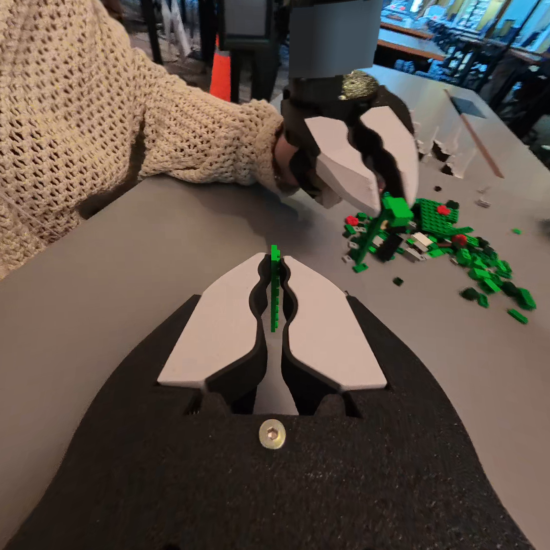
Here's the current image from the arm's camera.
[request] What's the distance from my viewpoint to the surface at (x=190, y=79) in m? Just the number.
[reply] 2.606
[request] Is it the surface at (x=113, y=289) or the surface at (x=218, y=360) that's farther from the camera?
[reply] surface at (x=113, y=289)
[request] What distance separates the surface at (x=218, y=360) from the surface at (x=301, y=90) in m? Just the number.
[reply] 0.205
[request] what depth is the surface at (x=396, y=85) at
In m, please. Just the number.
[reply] 0.957
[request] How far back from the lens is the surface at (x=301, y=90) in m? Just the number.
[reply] 0.179
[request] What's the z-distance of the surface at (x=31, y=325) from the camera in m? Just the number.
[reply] 0.167
